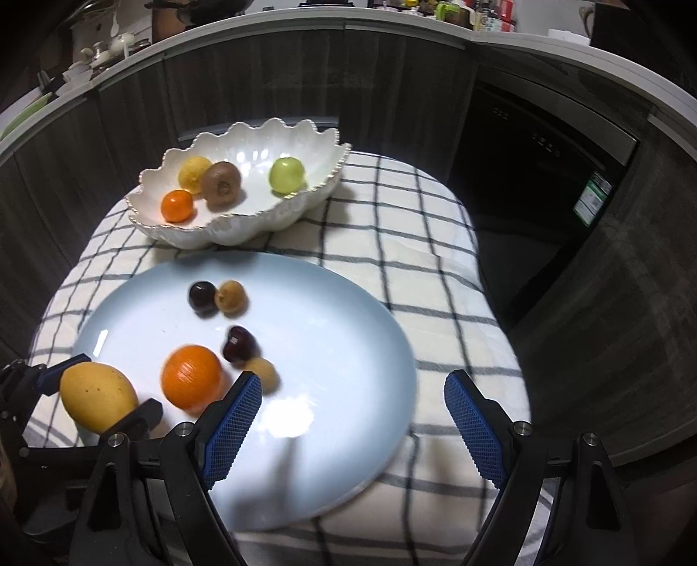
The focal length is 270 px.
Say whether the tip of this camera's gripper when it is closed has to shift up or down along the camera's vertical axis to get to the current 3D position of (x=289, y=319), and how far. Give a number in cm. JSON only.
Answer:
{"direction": "up", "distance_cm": 2.0}

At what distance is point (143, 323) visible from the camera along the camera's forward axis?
202 millimetres

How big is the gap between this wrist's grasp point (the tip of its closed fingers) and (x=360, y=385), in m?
0.064

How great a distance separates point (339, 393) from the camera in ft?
0.606

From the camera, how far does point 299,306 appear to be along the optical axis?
226 mm

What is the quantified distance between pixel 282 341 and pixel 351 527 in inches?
5.91

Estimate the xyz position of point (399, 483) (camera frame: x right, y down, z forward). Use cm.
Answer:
(3.2, 12.5, 15.1)

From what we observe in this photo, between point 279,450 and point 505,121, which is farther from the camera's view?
point 505,121

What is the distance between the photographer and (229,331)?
0.184m

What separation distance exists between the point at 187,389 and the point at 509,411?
9.47 inches

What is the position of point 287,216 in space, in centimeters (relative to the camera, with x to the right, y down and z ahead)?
(-6.1, -7.8, 23.7)

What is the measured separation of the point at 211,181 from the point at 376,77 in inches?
26.37

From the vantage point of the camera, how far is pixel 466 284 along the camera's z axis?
262 mm

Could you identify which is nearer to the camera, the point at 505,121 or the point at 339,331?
the point at 339,331

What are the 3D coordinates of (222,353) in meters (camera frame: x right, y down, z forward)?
(-0.095, 0.039, 0.178)

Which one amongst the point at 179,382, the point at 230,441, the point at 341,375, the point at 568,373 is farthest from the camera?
the point at 568,373

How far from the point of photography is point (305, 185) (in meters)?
0.330

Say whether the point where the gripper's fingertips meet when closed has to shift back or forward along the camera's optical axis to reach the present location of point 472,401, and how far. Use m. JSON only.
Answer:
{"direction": "back", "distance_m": 0.043}

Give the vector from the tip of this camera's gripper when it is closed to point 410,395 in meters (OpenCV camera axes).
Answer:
(0.037, 0.026, 0.037)

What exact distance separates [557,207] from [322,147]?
41.6 centimetres

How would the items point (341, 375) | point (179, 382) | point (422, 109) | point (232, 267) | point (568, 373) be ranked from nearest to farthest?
point (179, 382), point (341, 375), point (232, 267), point (568, 373), point (422, 109)

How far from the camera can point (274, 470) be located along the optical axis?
0.146 metres

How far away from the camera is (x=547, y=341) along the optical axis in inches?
15.79

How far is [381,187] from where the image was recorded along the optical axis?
360 mm

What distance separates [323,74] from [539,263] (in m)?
0.779

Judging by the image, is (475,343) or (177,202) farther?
(177,202)
